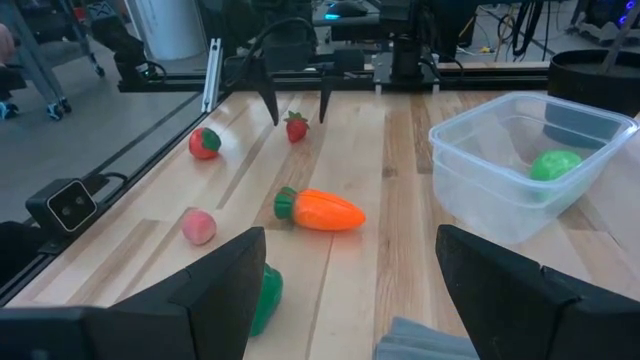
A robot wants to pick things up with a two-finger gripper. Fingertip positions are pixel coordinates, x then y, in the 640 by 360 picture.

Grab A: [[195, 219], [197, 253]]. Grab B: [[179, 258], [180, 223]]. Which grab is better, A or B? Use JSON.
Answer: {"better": "A", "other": "slips"}

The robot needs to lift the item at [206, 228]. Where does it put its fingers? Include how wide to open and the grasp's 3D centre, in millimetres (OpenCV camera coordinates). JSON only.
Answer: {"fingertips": [[175, 243], [226, 223]], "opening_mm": 53, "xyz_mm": [-121, 53, 331]}

